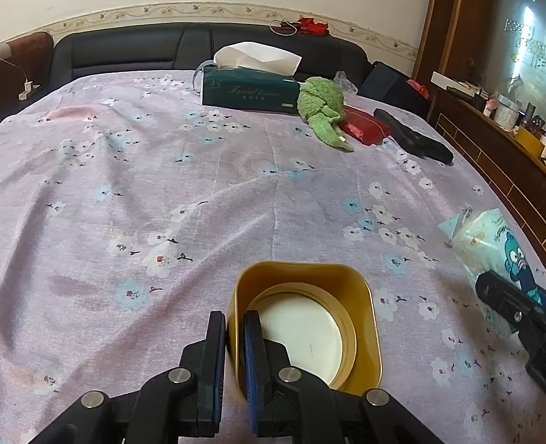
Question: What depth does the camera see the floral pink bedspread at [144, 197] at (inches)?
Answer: 8.4in

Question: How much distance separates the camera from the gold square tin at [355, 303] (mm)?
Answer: 124mm

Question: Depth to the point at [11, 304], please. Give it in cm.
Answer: 11.1cm

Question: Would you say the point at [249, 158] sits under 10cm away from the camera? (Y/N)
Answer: N

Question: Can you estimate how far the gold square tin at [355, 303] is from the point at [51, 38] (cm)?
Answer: 217.2cm

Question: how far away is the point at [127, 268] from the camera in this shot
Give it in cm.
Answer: 16.0cm

